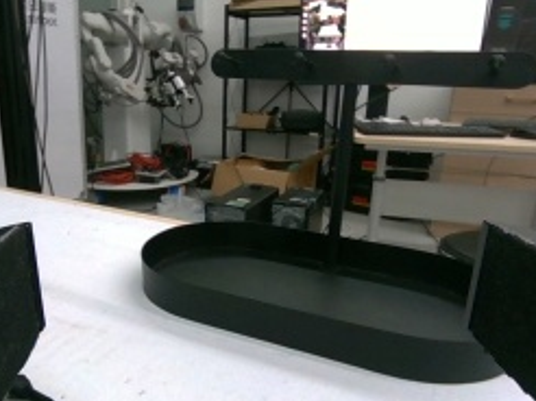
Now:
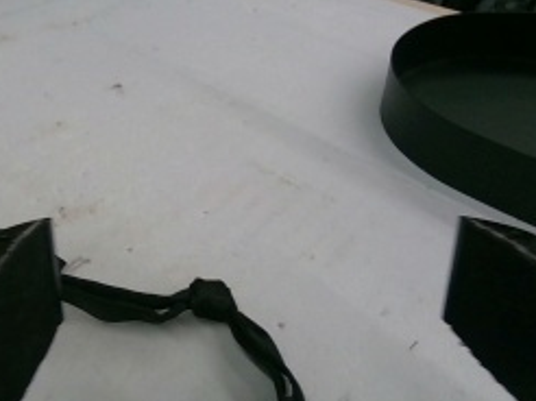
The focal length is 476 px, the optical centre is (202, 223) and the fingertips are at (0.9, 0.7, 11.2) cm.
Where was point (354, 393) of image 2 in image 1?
out of view
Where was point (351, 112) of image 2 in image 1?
[127, 285]
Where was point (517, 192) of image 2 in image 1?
[210, 311]
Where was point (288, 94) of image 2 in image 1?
[85, 279]
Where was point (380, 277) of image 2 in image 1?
[128, 365]
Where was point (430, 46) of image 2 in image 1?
[175, 244]
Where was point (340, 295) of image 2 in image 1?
[102, 376]
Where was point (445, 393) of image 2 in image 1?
out of view
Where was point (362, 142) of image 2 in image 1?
[129, 300]
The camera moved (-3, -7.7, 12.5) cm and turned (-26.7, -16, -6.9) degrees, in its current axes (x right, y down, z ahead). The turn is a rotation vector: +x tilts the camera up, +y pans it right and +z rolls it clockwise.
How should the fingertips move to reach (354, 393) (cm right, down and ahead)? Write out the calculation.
Same point in image 1: out of view, so can't triangulate
Depth ≈ 14.8 cm
Right of the camera = (x − centre x) × depth / focal length = (354 − 202) × 14.8 / 476 = 4.7 cm
Down from the camera = (y − centre y) × depth / focal length = (393 − 223) × 14.8 / 476 = 5.3 cm
Offset = (right, down, depth) − fingertips = (4.7, 5.3, 14.8) − (0.9, 0.7, 11.2) = (3.8, 4.6, 3.6) cm
Between the fingers? no
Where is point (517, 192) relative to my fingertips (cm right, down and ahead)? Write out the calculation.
Same point in image 1: (210, 311)
Lens distortion: small
Without the rotation = (210, 311) rotated by (26.7, 16, 6.9) degrees = (354, 91)
Parallax in x = 354 − 517 = -163 px
Pixels from centre = 354 − 202 = 152 px
Depth = (focal length × move right − pixels from centre × move ahead) / parallax = (476 × (-3) − 152 × 12.5) / (-163) = (-1428 − 1900) / (-163) = -3328 / (-163) = 20.4 cm
Right of the camera ≈ 13.7 cm
Down from the camera ≈ -1.3 cm
Offset = (right, down, depth) − fingertips = (13.7, -1.3, 20.4) − (0.9, 0.7, 11.2) = (12.8, -2.0, 9.2) cm
Between the fingers? no
